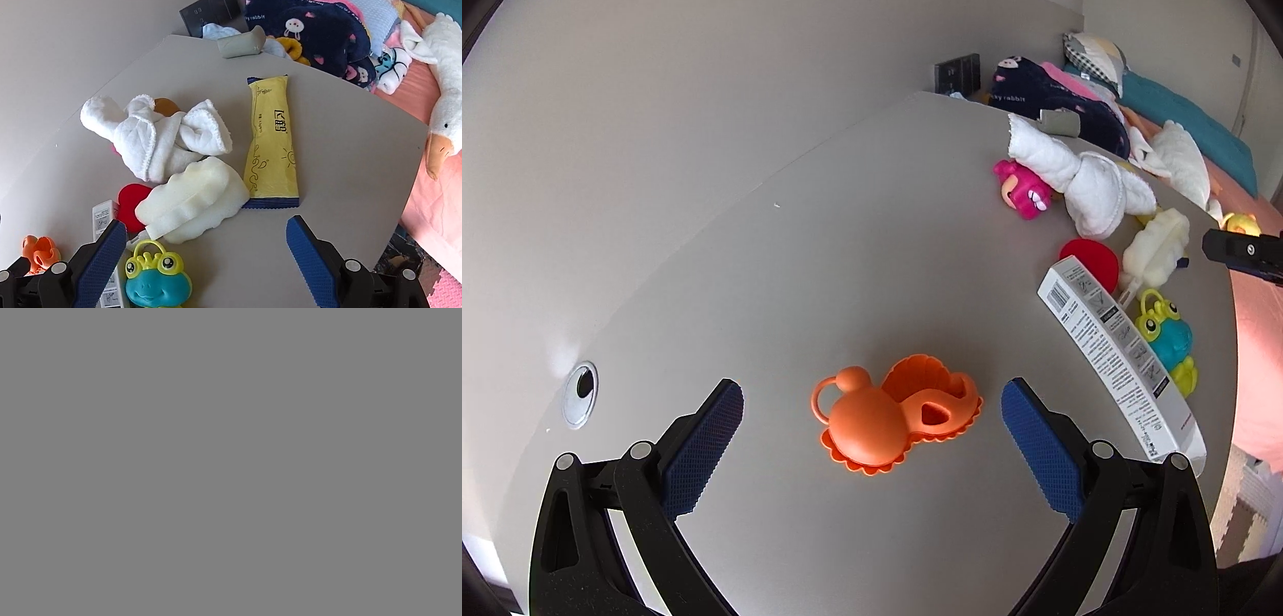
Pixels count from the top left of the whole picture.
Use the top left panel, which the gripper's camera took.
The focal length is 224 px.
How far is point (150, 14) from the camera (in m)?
0.38
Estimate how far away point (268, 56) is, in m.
0.28
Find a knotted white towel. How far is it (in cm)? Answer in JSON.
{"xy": [159, 135], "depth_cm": 18.0}
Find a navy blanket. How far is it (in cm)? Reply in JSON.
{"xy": [312, 25], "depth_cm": 34.3}
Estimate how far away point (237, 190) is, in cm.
16.2
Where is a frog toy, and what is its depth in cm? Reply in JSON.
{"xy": [156, 287], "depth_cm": 14.0}
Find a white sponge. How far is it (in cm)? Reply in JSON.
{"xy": [192, 200], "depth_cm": 14.8}
